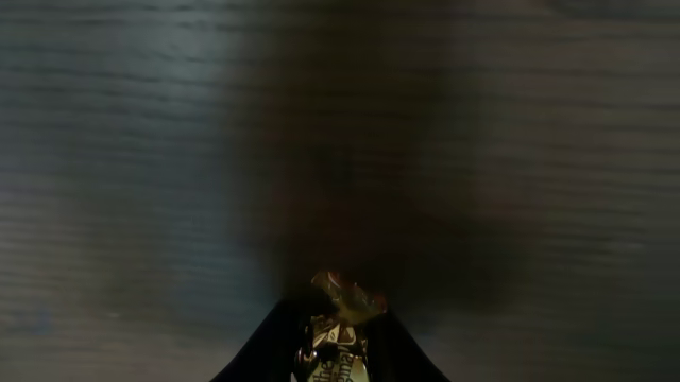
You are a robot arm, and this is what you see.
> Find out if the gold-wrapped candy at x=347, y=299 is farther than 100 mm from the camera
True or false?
false
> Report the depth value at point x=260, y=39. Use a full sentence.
The estimated depth of point x=260, y=39 from the camera is 73 mm.
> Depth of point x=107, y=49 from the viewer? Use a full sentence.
Point x=107, y=49 appears at a camera distance of 74 mm.
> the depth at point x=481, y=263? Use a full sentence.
As far as I can tell, point x=481, y=263 is 95 mm from the camera.
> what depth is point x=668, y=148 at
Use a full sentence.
From the viewpoint of this photo, point x=668, y=148 is 83 mm away.
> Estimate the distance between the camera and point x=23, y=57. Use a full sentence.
Relative to the camera, point x=23, y=57 sits at a depth of 74 mm.
